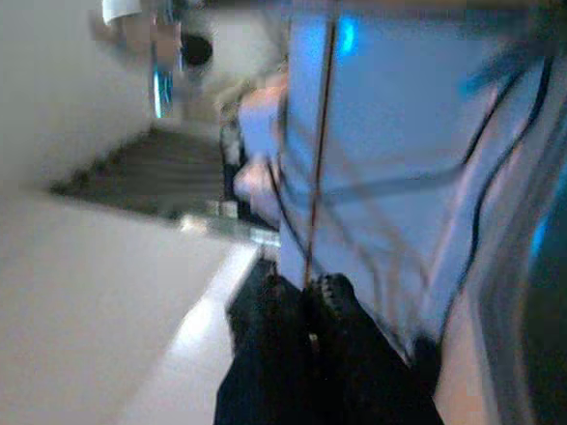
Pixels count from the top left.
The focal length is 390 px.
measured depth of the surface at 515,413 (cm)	28.5
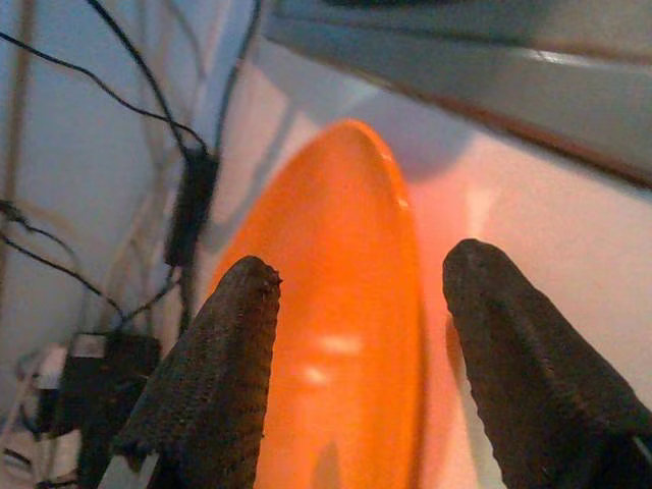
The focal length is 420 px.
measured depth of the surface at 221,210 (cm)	42.1
